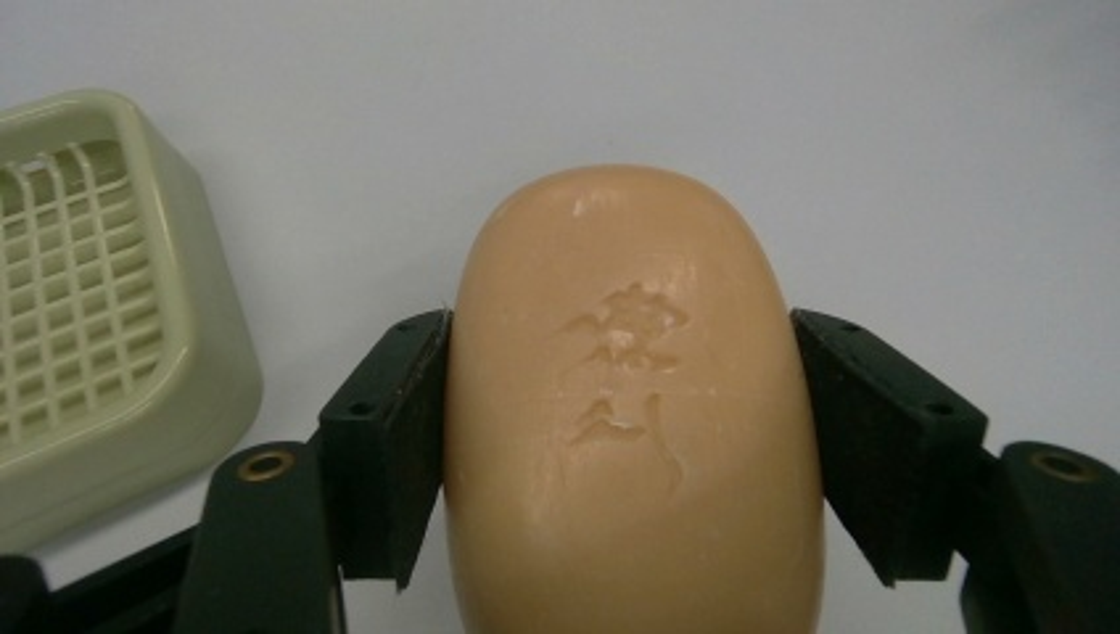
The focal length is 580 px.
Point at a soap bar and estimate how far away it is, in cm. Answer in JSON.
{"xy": [632, 479], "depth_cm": 6.6}
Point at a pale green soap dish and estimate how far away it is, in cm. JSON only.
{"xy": [170, 336], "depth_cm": 13.5}
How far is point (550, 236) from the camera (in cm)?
8.2
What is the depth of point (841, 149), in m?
0.207
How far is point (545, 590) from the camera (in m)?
0.065
